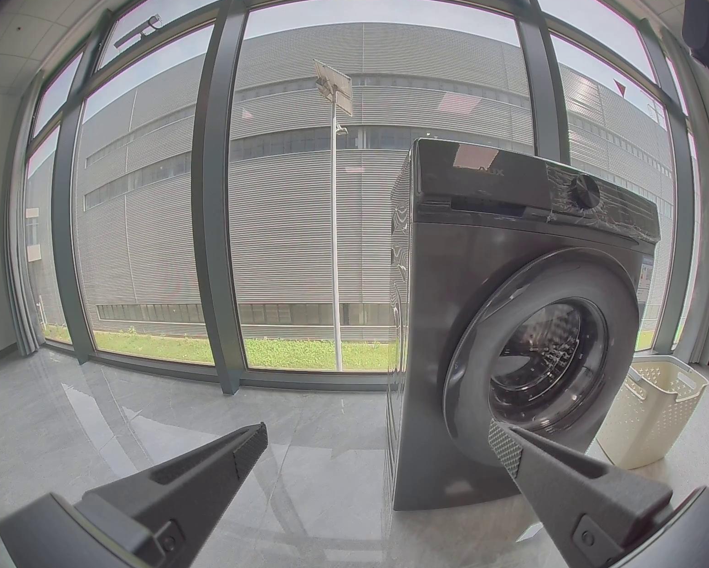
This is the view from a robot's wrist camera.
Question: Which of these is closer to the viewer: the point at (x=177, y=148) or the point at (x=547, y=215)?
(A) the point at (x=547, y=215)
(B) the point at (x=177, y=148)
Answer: (A) the point at (x=547, y=215)

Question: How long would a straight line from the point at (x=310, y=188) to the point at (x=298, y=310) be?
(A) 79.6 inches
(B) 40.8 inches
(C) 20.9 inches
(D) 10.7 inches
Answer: (C) 20.9 inches

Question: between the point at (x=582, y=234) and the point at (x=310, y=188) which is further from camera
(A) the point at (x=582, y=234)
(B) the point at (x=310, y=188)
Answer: (B) the point at (x=310, y=188)

